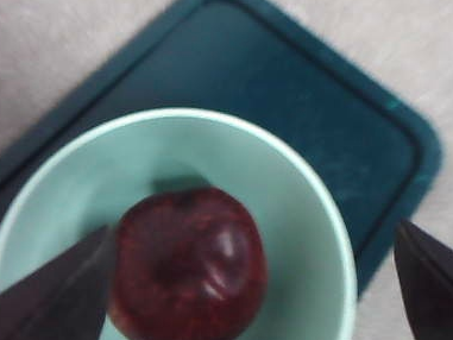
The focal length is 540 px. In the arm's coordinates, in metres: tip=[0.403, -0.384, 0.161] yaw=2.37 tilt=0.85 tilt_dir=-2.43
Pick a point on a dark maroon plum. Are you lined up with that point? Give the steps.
Dark maroon plum: at (187, 269)
Where the gripper would land if lowered straight down: (240, 294)
Gap right in the picture ~ -0.019 m
Gap up in the picture ~ 0.007 m
Picture right, in the arm's axes = (cos(yaw), sin(yaw)) = (cos(2.37), sin(2.37)) = (-0.717, 0.697)
Picture up, in the arm's axes = (-sin(yaw), cos(yaw)) = (-0.697, -0.717)
Move = gap right * picture right + gap up * picture up = -0.019 * (-0.717, 0.697) + 0.007 * (-0.697, -0.717) = (0.009, -0.018) m
Target = tip + move = (0.403, -0.384) + (0.009, -0.018) = (0.412, -0.402) m
Length of the move = sqrt(0.009**2 + (-0.018)**2) = 0.02012 m
Lined up (within 0.02 m)? 0.02012 >= 0.02, so no
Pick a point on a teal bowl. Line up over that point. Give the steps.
Teal bowl: at (310, 216)
Where the gripper would land if lowered straight down: (240, 294)
Gap right in the picture ~ 0.027 m
Gap up in the picture ~ 0.029 m
Picture right, in the arm's axes = (cos(yaw), sin(yaw)) = (cos(2.37), sin(2.37)) = (-0.717, 0.697)
Picture up, in the arm's axes = (-sin(yaw), cos(yaw)) = (-0.697, -0.717)
Move = gap right * picture right + gap up * picture up = 0.027 * (-0.717, 0.697) + 0.029 * (-0.697, -0.717) = (-0.040, -0.002) m
Target = tip + move = (0.403, -0.384) + (-0.040, -0.002) = (0.363, -0.386) m
Length of the move = sqrt((-0.040)**2 + (-0.002)**2) = 0.040 m
Lined up before the move (within 0.02 m)? 0.040 >= 0.02, so no
